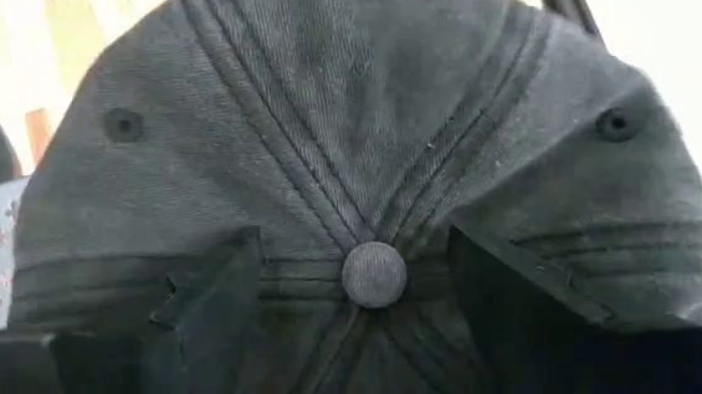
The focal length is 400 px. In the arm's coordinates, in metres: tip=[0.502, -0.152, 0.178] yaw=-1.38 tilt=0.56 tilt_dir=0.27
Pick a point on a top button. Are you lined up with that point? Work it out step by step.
Top button: at (374, 272)
Going straight down, the gripper lands at: (360, 239)
Error right in the picture ≈ 0.004 m
Error up in the picture ≈ -0.008 m
Picture right, in the arm's axes = (cos(yaw), sin(yaw)) = (cos(-1.38), sin(-1.38)) = (0.190, -0.982)
Picture up, in the arm's axes = (-sin(yaw), cos(yaw)) = (0.982, 0.190)
Move = error right · picture right + error up · picture up = 0.004 · (0.190, -0.982) + (-0.008) · (0.982, 0.190) = (-0.007, -0.005) m
New position = tip + move = (0.502, -0.152) + (-0.007, -0.005) = (0.495, -0.157) m
Distance to move = √((-0.007)² + (-0.005)²) = 0.009 m
Lined up (within 0.02 m)? 0.009 < 0.02, so yes
